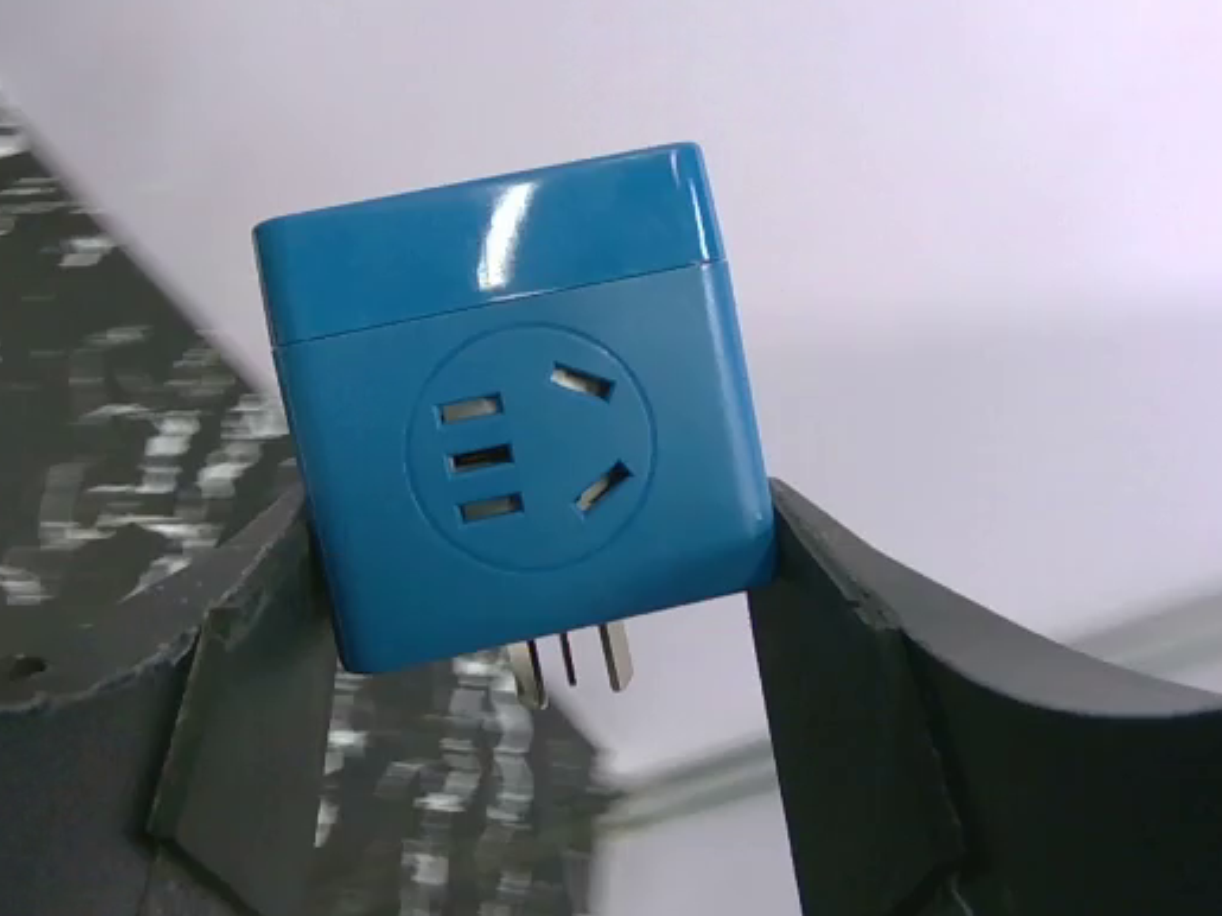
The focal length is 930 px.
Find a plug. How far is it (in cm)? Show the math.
Location: (508, 354)
Edge pixels: (304, 479), (750, 397)
Size in the image = sqrt((750 - 304)^2 + (479 - 397)^2) = 453 px
Real size: about 5.6 cm
Depth = focal length * real size / size in the image = 930 * 5.6 / 453 = 11.5 cm
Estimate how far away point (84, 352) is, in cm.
46.7
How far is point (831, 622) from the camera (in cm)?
9.7
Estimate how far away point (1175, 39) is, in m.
0.410
